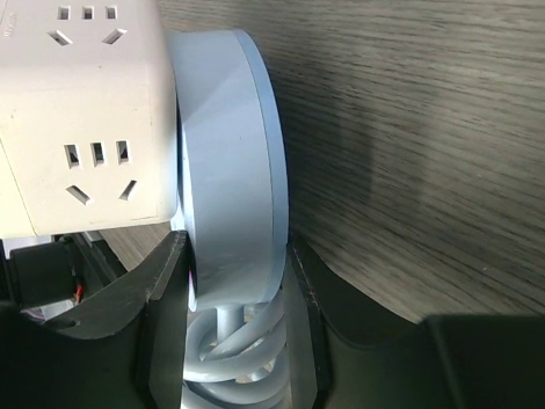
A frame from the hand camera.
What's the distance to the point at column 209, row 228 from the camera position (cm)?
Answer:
Roughly 12.5 cm.
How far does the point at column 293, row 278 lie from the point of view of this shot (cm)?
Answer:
Roughly 11.9 cm.
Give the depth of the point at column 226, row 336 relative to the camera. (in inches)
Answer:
Roughly 6.4 in.
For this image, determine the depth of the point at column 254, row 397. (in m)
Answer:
Roughly 0.164 m.
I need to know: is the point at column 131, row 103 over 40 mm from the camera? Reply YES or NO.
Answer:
YES.
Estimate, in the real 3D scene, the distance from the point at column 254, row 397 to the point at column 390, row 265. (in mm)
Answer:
Roughly 68 mm.
